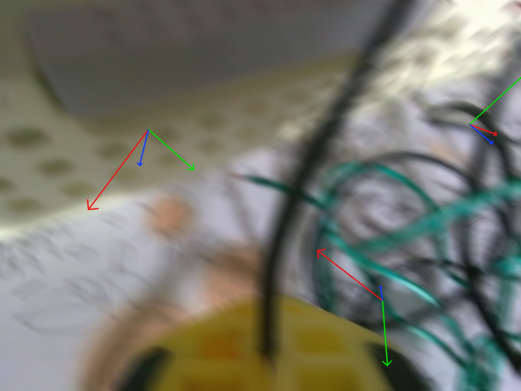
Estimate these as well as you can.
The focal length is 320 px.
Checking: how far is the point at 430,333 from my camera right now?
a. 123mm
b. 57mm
a.
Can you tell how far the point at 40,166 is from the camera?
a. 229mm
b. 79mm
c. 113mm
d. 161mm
b.
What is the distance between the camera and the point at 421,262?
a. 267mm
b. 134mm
b.
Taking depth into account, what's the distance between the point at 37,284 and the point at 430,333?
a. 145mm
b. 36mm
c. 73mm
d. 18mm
a.
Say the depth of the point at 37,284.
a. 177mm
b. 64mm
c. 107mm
c.
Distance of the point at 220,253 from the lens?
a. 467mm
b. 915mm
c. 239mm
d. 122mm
d.
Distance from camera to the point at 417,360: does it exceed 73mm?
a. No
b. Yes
b.
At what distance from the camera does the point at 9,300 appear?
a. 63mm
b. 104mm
b.
